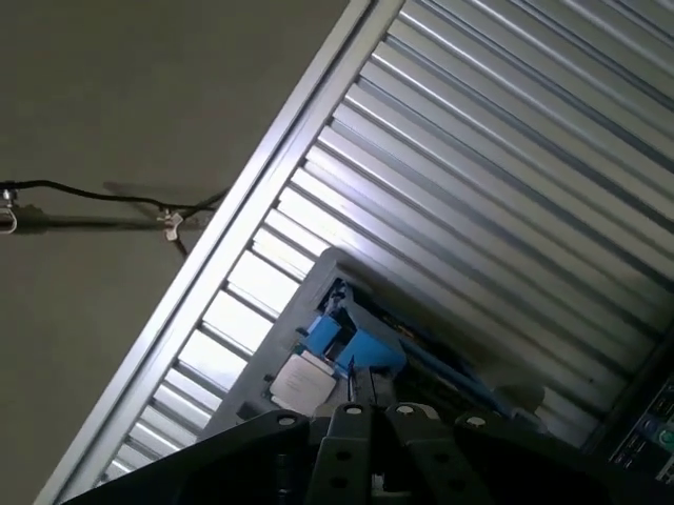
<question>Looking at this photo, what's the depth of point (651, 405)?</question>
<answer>Point (651, 405) sits about 0.319 m away.</answer>
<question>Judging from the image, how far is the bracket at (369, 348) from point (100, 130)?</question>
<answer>I get 1.213 m.</answer>
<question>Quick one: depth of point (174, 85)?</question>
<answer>Roughly 1.115 m.</answer>
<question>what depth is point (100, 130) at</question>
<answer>Close to 1.128 m.</answer>
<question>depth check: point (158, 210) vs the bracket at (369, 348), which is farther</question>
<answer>Looks like point (158, 210).</answer>
